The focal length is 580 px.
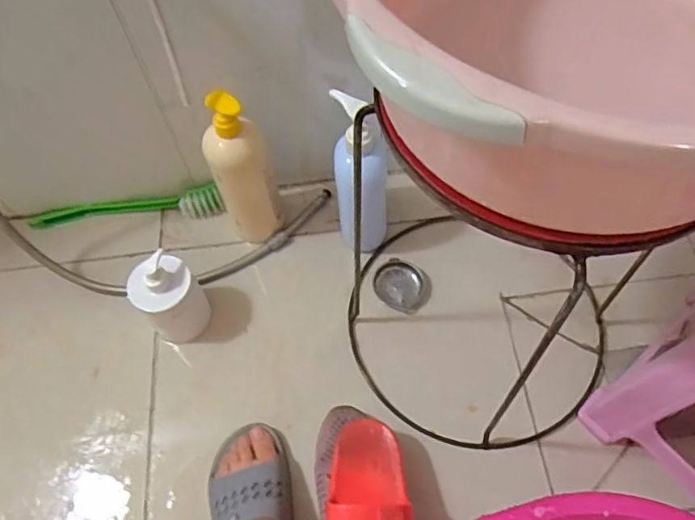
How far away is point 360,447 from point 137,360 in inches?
13.59

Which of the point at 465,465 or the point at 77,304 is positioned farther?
the point at 77,304

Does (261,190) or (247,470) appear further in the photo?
(261,190)

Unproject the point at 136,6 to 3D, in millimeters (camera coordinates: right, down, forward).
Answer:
(-239, -287, 653)

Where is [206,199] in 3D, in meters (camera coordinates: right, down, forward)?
(-0.227, -0.097, 0.927)

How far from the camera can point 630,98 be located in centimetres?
42.2

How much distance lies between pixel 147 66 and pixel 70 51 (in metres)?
0.109

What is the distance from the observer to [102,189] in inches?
36.92

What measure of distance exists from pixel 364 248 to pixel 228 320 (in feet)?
0.758

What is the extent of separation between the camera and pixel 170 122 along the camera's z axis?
2.627ft

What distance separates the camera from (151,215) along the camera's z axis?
0.951 metres

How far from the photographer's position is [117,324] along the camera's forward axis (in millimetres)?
834

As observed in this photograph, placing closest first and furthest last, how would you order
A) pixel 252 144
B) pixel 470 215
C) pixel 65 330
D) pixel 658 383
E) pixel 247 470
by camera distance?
pixel 470 215
pixel 658 383
pixel 247 470
pixel 252 144
pixel 65 330

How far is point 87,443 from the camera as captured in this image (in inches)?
29.89

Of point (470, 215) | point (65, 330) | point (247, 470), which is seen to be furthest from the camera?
point (65, 330)

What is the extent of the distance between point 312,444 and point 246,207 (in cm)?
34.3

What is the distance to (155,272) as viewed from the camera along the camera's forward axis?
744mm

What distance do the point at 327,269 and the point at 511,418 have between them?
329 mm

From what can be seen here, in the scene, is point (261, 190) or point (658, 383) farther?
point (261, 190)

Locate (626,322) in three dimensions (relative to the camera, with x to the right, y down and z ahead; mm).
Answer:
(387, 87, 799)

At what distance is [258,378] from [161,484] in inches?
7.04

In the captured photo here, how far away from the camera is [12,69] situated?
74.6cm

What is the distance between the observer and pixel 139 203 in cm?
96.5
